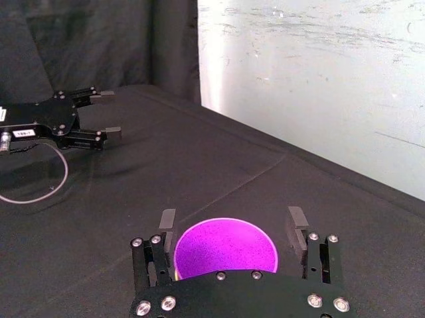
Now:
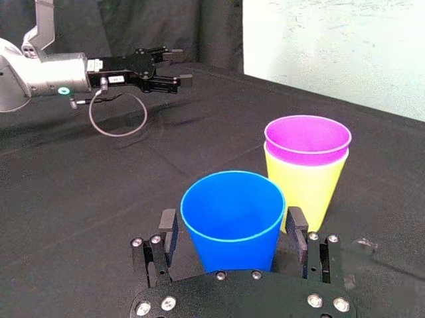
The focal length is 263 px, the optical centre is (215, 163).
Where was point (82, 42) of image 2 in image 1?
[9, 62]
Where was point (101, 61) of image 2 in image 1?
[5, 110]
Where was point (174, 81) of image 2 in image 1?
[98, 137]
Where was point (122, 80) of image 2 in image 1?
[32, 134]
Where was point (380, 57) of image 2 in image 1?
[333, 91]
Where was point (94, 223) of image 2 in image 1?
out of view
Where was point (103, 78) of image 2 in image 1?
[5, 133]
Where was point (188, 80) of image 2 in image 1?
[116, 133]
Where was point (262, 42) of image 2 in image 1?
[220, 63]
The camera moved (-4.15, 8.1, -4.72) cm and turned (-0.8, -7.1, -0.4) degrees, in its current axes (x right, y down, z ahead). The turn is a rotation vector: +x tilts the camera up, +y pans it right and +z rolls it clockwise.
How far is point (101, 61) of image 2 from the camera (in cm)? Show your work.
Match in image 1: (5, 110)
Lens distortion: small
Corrected for the turn = (5, 110) rotated by (0.8, 7.1, 0.4) degrees = (54, 110)
Disparity in y = 110 - 61 = 49 px
Pixels from centre = 110 - 163 = -53 px
Depth = (focal length · move down - pixels from centre · move ahead) / disparity = (263 · 8.1 - (-53) · (-4.72)) / 49 = (2130.3 - 250.16) / 49 = 1880.14 / 49 = 38.4 cm
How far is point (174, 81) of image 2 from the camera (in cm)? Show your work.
Match in image 1: (98, 137)
Lens distortion: small
Corrected for the turn = (98, 137) rotated by (0.8, 7.1, 0.4) degrees = (135, 134)
Disparity in y = 134 - 81 = 53 px
Pixels from centre = 134 - 163 = -29 px
Depth = (focal length · move down - pixels from centre · move ahead) / disparity = (263 · 8.1 - (-29) · (-4.72)) / 53 = (2130.3 - 136.88) / 53 = 1993.42 / 53 = 37.6 cm
